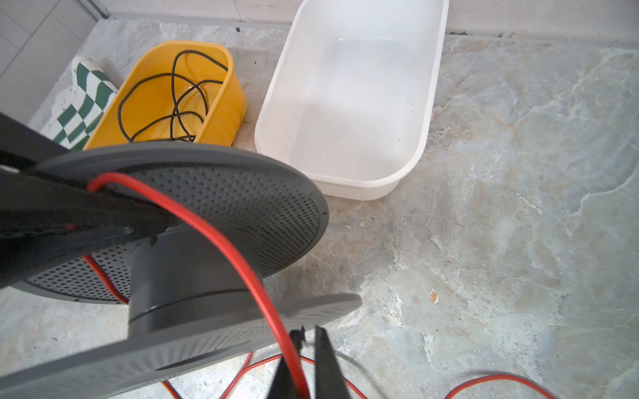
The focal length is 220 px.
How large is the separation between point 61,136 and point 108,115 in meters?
0.205

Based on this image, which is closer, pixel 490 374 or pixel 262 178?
pixel 262 178

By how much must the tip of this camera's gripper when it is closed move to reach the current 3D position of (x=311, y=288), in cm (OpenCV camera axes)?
(0.4, 2.4, 14.6)

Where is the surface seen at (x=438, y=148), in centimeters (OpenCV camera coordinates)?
(14.8, -6.9, 25.2)

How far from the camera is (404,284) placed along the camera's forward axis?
22.2 cm

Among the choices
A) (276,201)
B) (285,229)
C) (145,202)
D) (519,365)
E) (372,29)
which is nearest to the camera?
(145,202)

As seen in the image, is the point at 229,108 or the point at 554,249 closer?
the point at 554,249

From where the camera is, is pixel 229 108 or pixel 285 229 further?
pixel 229 108

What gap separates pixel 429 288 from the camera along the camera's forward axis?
0.709 feet

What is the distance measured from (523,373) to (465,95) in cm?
26.6

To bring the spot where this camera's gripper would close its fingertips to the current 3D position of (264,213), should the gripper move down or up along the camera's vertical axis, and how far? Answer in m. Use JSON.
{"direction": "up", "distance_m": 0.051}

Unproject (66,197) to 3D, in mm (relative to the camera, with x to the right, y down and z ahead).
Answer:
(-85, -6, 79)

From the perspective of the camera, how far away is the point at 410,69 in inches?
11.11

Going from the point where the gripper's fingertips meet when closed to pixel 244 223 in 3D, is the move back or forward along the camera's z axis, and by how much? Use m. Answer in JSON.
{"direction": "forward", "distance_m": 0.041}

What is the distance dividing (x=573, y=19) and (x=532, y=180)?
20.1 cm

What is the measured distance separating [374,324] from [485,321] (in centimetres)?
9.6

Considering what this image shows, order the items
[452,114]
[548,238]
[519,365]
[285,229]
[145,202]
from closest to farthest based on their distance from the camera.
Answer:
[145,202] → [285,229] → [519,365] → [548,238] → [452,114]

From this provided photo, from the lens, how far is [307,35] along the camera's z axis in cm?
28.5

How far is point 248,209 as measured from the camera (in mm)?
128

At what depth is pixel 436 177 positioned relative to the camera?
0.244 metres

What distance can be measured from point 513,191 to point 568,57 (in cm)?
16.6

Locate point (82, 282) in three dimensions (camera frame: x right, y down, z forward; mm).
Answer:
(-138, 38, 138)

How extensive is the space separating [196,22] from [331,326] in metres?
0.541

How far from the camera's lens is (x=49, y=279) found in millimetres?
128

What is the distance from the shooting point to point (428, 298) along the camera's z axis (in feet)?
0.702

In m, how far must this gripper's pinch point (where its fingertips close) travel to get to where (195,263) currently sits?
0.066

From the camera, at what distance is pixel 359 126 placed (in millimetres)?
279
